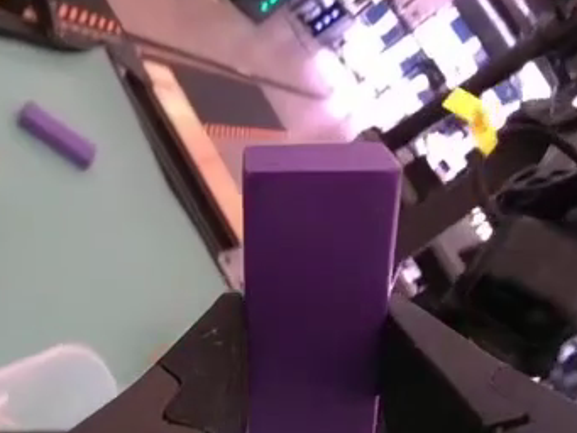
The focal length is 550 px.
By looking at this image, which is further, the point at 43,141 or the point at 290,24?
the point at 290,24

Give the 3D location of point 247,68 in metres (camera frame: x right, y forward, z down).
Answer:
(-0.291, 3.882, -1.039)

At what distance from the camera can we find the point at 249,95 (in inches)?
143.51

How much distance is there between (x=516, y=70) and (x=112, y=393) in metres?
0.932

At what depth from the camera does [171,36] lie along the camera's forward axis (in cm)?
309.0

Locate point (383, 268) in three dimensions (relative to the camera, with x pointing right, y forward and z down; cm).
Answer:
(1.5, 9.1, 0.9)

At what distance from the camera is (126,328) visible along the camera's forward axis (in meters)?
0.449

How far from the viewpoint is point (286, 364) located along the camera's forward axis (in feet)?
0.323

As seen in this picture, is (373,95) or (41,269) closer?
(41,269)

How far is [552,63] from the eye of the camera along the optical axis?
1020 millimetres

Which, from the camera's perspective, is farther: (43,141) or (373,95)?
(373,95)

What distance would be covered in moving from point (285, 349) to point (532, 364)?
20.8 centimetres

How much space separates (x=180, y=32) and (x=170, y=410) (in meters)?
3.422

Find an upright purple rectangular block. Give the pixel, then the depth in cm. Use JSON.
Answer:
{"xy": [315, 322], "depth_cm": 9.5}

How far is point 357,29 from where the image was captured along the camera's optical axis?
15.987 ft

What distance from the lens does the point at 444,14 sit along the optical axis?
181.97 inches

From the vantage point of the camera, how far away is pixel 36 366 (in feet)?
0.916

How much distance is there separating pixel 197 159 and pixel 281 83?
3774mm
